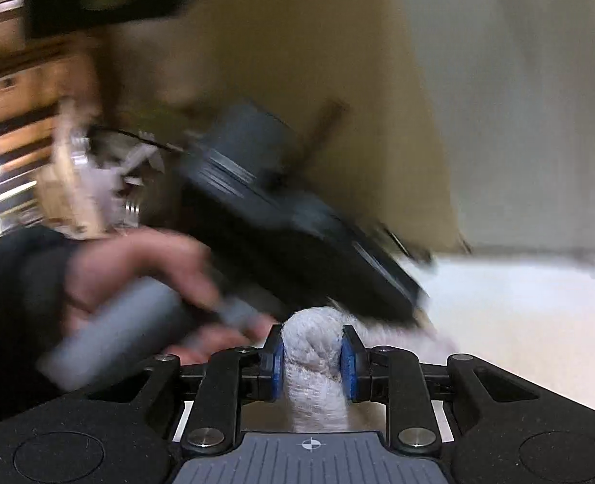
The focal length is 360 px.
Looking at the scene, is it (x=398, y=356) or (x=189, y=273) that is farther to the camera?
(x=189, y=273)

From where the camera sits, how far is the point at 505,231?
1.483 feet

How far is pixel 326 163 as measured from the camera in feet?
2.12

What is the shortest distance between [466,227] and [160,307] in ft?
1.53

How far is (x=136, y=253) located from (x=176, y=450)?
5.70 inches

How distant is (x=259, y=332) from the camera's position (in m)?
0.19

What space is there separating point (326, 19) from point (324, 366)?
0.57m

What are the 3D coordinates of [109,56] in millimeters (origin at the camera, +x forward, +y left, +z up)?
(1198, 780, 762)

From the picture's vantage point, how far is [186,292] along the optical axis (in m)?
0.17

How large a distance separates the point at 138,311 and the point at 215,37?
0.77 metres

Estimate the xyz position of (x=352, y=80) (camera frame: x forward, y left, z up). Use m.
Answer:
(0.537, -0.087, 0.260)

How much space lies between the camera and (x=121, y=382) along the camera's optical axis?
0.08 metres

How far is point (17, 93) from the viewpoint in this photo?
2.28m

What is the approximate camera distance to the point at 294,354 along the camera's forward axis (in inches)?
4.52

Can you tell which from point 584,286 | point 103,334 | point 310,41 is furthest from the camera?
point 310,41

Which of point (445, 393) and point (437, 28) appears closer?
point (445, 393)

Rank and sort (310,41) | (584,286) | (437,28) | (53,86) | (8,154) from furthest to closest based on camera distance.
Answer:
(8,154)
(53,86)
(310,41)
(437,28)
(584,286)

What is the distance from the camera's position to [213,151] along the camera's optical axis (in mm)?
188

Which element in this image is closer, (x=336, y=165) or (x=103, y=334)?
(x=103, y=334)

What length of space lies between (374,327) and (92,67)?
1571 mm

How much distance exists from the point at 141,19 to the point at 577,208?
1.08 metres

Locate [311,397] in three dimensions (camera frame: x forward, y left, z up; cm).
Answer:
(10.9, -0.4, -5.0)

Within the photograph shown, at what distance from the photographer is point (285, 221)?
17.2cm
